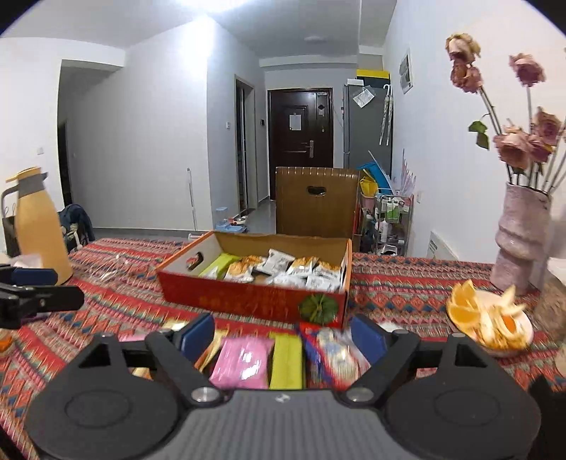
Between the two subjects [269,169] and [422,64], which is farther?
[269,169]

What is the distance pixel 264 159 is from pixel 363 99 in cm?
235.8

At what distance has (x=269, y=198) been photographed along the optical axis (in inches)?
194.01

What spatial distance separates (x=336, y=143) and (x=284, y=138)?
928 millimetres

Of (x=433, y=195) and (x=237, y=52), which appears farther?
(x=237, y=52)

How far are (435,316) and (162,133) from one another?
315.1cm

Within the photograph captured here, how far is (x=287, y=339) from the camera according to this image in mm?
332

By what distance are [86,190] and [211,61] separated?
2.68 m

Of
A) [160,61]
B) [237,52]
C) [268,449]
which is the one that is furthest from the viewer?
[237,52]

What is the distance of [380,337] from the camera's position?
3.85 inches

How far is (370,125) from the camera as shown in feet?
8.37

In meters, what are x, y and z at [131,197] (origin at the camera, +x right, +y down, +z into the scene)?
(-2.027, -0.759, 2.994)

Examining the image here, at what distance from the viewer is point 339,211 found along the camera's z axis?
1171 mm

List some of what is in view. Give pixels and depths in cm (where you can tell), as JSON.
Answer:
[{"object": "plate", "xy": [485, 298], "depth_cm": 36.4}, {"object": "tan jug", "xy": [36, 226]}, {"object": "red patterned cloth", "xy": [407, 294], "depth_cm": 46.0}, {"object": "dark door", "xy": [300, 127], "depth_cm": 427.7}]

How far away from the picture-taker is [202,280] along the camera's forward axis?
0.40m

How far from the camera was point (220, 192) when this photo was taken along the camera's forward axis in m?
3.04

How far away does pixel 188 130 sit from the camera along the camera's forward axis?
2523 mm

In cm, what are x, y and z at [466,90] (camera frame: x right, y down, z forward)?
(35.3, -32.0, 34.3)
